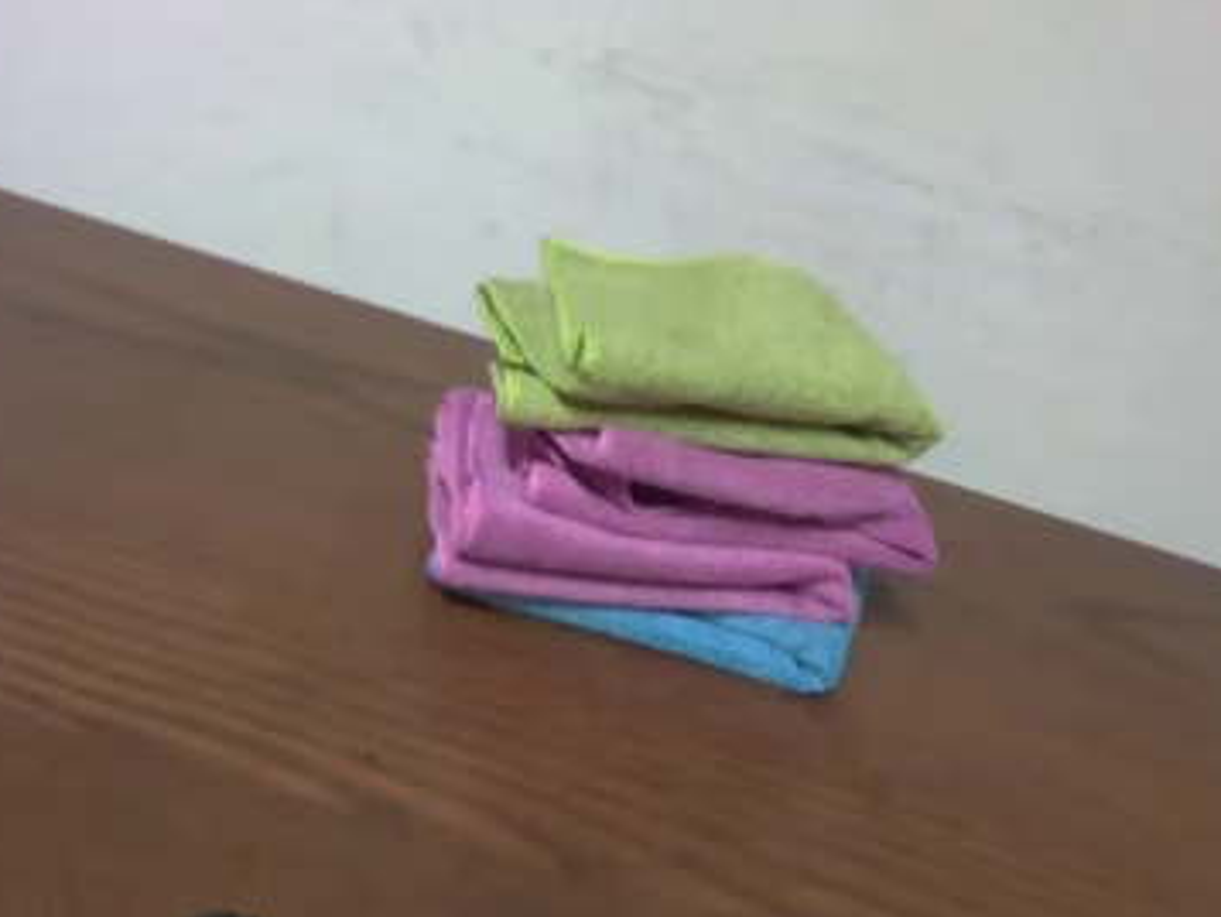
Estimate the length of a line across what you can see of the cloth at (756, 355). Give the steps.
True span ≈ 15.1 cm
Endpoints: (490, 328), (902, 370)
Span in pixels = √((902 − 490)² + (370 − 328)²) = 414 px
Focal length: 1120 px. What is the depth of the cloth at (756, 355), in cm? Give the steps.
Distance from the camera = focal length × true span / span in pixels = 1120 × 15.1 / 414 = 40.9 cm
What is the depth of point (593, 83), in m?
0.569
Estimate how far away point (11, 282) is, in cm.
50.3
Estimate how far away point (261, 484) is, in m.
0.427
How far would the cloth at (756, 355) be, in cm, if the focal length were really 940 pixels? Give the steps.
Distance from the camera = focal length × true span / span in pixels = 940 × 15.1 / 414 = 34.3 cm
